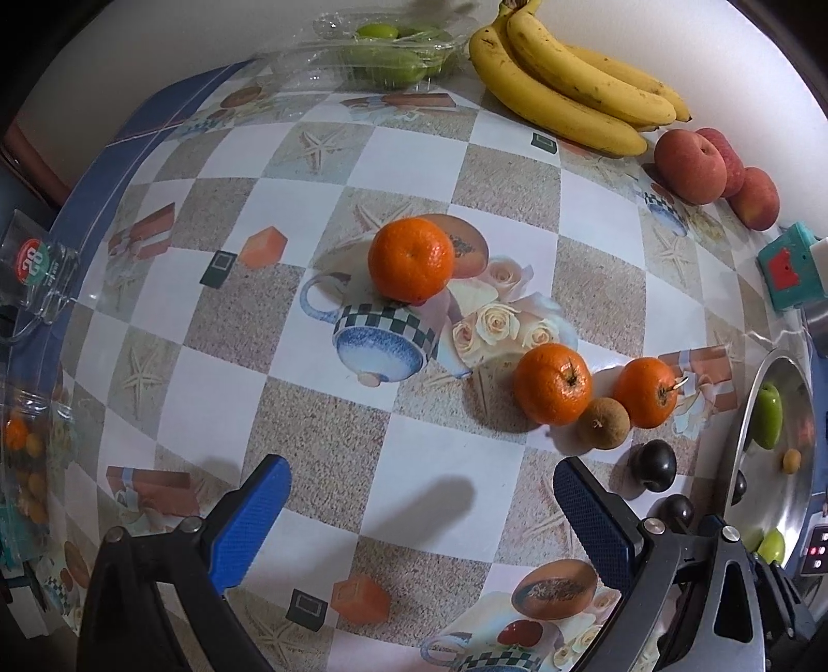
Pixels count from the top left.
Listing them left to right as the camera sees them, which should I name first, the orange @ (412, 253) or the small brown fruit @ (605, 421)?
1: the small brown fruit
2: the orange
2: the orange

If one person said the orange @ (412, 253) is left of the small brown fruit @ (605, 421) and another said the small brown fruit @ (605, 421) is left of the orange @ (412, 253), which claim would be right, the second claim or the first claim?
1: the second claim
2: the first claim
2: the first claim

